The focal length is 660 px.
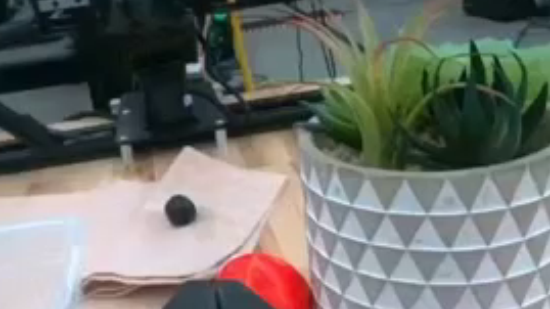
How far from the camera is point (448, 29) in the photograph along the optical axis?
13.543 feet

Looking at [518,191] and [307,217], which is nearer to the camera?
[518,191]

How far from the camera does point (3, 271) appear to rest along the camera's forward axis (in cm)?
38.9

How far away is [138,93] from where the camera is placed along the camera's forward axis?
29.65 inches

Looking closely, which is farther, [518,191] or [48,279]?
[48,279]

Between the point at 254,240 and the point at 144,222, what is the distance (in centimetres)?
10.1

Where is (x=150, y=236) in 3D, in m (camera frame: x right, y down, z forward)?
(-0.101, 0.066, 0.524)

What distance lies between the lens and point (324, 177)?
32.4 cm

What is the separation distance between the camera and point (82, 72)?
3.569ft

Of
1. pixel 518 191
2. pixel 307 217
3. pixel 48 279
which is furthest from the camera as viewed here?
pixel 48 279

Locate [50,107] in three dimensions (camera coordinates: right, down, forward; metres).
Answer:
(-0.355, -0.075, 1.015)

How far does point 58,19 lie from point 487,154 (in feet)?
1.26

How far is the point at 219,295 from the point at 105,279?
1.188ft

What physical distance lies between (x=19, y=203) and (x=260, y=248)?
0.27m

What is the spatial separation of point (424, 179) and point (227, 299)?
0.21 m

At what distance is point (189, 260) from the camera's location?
0.47 m

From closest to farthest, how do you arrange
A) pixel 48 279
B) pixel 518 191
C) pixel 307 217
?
pixel 518 191
pixel 307 217
pixel 48 279

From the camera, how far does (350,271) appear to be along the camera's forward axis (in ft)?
1.08

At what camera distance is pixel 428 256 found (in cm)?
31.0

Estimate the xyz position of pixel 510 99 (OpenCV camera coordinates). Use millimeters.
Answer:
(100, -23, 315)

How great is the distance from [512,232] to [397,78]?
8.3cm

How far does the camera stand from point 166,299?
438 mm
